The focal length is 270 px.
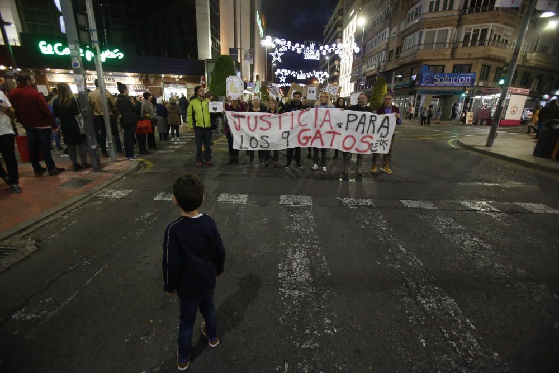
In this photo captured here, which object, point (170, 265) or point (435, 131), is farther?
point (435, 131)

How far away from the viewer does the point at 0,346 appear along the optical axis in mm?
2195

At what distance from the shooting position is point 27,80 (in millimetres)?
5871

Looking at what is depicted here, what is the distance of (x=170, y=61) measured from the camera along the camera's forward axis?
1085 inches

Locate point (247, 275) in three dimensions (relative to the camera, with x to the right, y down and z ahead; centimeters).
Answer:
(-36, 101, 308)

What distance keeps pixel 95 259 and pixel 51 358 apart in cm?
145

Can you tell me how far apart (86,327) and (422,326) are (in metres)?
2.94

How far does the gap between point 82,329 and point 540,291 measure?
4.50 m

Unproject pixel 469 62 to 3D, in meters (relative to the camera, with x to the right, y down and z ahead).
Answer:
(23.76, -15.49, 34.16)

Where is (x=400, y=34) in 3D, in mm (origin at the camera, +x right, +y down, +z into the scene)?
(17790, -22268, 40219)

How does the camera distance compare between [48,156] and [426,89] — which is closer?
[48,156]

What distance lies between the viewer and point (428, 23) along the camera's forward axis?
34.1m

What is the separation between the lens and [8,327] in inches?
93.5

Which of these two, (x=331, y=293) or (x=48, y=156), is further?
(x=48, y=156)

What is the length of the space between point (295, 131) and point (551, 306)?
5.76 meters

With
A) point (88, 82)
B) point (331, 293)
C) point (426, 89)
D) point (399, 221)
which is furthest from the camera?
point (426, 89)

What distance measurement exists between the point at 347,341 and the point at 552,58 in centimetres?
6012

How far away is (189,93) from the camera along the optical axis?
3042 centimetres

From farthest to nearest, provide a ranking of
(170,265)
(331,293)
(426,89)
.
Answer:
(426,89), (331,293), (170,265)

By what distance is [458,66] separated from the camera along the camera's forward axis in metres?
34.8

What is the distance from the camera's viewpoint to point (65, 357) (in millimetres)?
2107

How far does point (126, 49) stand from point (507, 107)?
35054 millimetres

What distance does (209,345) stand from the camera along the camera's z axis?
224 centimetres
